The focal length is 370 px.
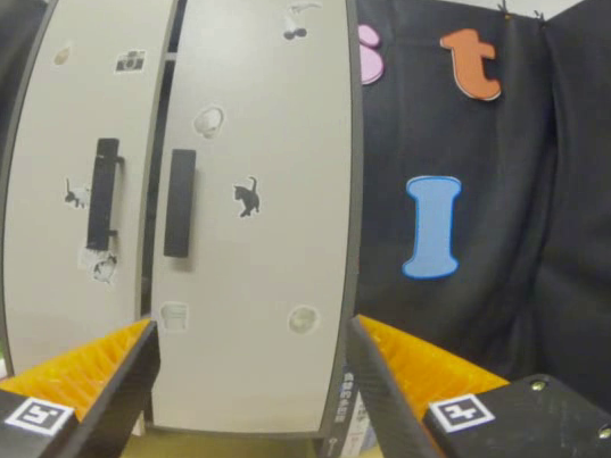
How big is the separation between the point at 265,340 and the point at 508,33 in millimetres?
1247

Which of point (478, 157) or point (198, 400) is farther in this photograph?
point (478, 157)

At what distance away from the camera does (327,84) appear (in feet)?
1.56

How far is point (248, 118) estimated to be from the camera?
465 mm

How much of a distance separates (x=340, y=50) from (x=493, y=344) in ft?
3.47

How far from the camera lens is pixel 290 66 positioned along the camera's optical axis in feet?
1.54

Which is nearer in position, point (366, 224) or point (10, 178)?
point (10, 178)

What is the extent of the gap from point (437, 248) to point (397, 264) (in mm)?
124

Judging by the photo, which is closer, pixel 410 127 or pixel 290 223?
pixel 290 223

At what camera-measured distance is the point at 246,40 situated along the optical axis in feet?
1.52

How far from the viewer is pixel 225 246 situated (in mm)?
464

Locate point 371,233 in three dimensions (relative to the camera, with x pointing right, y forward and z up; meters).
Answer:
(0.180, 0.984, -0.017)

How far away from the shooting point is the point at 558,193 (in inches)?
36.59

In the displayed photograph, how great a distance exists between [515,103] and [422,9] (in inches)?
18.05

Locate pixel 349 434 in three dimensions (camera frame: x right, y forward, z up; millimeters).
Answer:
(95, 556, -424)

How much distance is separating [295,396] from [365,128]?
0.78 metres

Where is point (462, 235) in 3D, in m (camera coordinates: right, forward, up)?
(0.451, 0.978, -0.036)

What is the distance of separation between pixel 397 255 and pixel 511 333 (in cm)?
52.6

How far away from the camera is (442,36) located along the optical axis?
0.94 meters

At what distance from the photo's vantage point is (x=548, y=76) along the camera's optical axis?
907mm

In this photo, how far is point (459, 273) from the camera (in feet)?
3.23
